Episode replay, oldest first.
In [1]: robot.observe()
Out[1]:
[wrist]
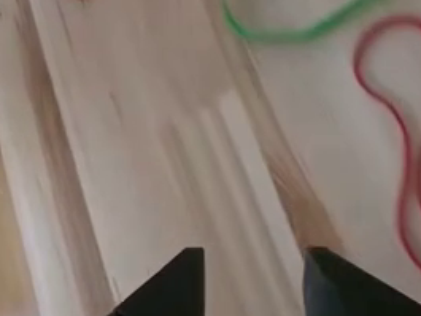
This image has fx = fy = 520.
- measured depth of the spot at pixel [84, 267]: 22.2 cm
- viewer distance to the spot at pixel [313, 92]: 18.6 cm
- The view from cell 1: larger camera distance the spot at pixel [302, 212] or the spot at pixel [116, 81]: The spot at pixel [116, 81]
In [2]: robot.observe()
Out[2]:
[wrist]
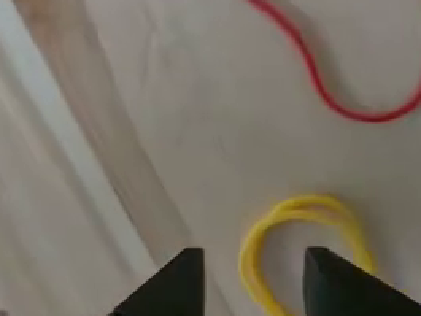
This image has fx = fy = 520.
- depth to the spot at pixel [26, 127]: 11.8 cm
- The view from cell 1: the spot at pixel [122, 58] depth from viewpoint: 23.1 cm
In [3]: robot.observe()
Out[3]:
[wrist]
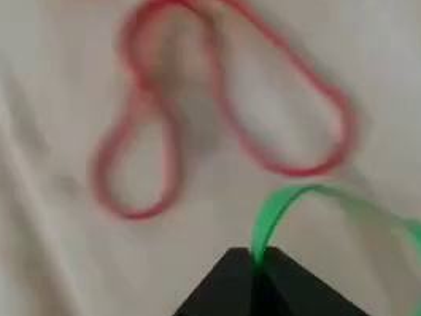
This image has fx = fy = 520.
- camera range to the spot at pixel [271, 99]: 15.3 cm
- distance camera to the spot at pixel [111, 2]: 17.3 cm
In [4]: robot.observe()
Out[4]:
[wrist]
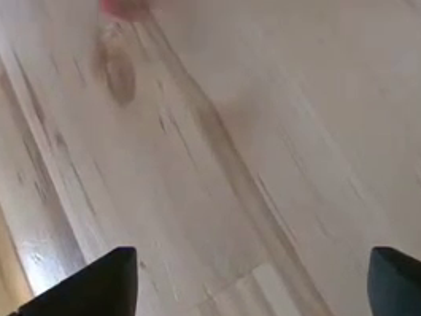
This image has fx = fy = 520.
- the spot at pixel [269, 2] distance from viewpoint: 19.7 cm
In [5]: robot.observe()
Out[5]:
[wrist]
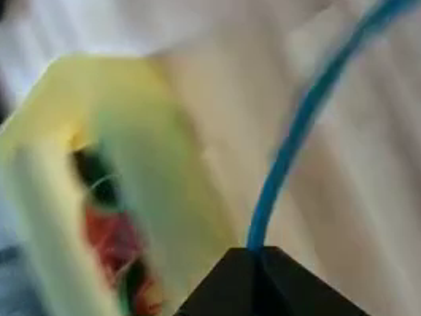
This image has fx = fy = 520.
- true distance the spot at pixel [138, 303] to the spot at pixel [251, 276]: 31.4 cm
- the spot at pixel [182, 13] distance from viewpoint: 32.0 cm
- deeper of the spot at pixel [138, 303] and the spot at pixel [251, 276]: The spot at pixel [138, 303]
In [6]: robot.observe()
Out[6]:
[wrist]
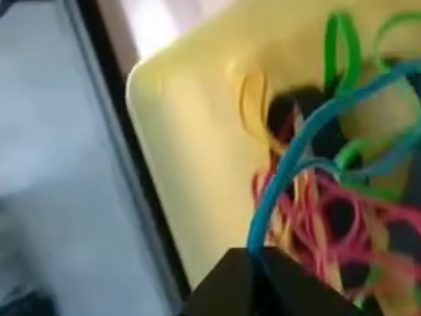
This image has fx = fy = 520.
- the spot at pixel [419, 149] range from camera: 20.7 cm
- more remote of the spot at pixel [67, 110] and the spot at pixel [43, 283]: The spot at pixel [43, 283]
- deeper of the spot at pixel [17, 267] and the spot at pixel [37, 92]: The spot at pixel [17, 267]
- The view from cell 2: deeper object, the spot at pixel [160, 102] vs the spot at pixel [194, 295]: The spot at pixel [160, 102]
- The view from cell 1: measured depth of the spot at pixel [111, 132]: 22.7 cm
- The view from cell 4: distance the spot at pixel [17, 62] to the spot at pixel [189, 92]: 12.0 cm
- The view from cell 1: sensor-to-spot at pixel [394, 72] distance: 17.4 cm
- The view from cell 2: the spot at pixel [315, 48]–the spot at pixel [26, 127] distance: 6.7 cm
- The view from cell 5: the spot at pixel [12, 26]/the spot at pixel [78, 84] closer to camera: The spot at pixel [78, 84]
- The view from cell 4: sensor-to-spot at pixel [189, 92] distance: 21.6 cm
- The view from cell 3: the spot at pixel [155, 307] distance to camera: 14.9 cm
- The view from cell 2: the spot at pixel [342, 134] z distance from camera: 11.2 cm
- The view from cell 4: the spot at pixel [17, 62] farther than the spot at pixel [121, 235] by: 4.9 cm
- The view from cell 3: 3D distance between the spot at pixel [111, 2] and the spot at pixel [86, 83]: 2.8 cm
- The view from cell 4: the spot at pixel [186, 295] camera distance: 21.1 cm
